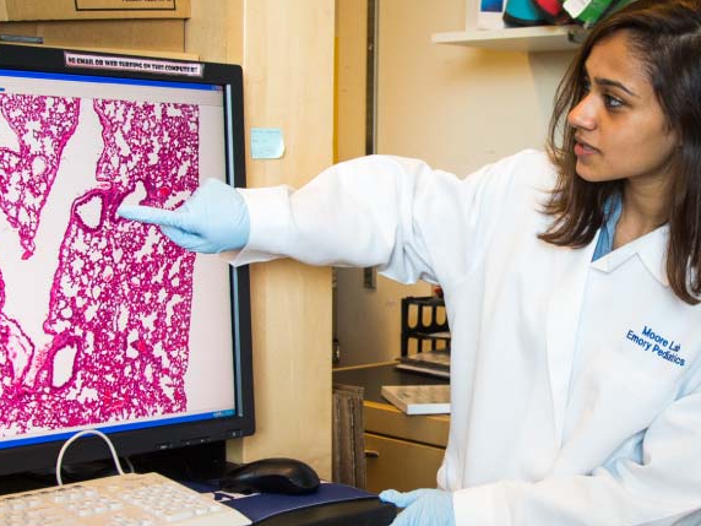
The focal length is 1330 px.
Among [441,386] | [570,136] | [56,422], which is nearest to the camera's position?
[56,422]

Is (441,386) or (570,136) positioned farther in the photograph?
(441,386)

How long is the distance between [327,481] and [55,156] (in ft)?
1.55

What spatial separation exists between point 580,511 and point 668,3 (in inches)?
23.9

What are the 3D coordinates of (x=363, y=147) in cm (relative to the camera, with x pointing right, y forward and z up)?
(4, 345, 30)

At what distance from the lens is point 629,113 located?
1.51m

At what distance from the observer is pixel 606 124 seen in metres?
1.52

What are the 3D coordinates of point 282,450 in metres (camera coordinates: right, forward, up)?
(-0.07, 1.51, -0.21)

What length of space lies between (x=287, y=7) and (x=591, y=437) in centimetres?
59

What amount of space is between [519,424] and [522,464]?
5 centimetres

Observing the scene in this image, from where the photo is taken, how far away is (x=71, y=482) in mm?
1410

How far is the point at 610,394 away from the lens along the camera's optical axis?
1.49m

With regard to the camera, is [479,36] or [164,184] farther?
[479,36]

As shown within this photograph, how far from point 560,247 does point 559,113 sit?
9.8 inches

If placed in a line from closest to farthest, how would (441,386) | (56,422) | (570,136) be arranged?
1. (56,422)
2. (570,136)
3. (441,386)

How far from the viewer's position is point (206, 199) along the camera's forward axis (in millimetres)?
1378

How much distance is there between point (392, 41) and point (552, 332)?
6.38 feet

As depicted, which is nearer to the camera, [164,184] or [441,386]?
[164,184]

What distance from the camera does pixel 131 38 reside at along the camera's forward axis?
157 cm

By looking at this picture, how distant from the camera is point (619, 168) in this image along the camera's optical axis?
4.95ft

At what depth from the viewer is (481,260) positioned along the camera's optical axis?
5.39 ft

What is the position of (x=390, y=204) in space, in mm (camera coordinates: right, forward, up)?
(48, 1581, 70)

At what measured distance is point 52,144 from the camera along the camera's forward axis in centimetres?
134
